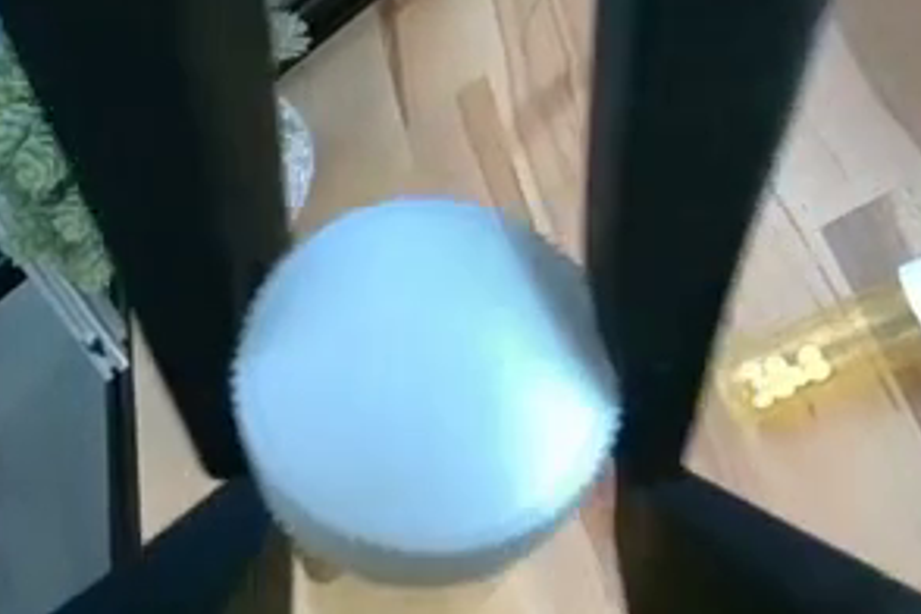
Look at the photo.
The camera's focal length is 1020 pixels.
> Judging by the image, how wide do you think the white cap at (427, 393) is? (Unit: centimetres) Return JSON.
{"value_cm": 2.9}
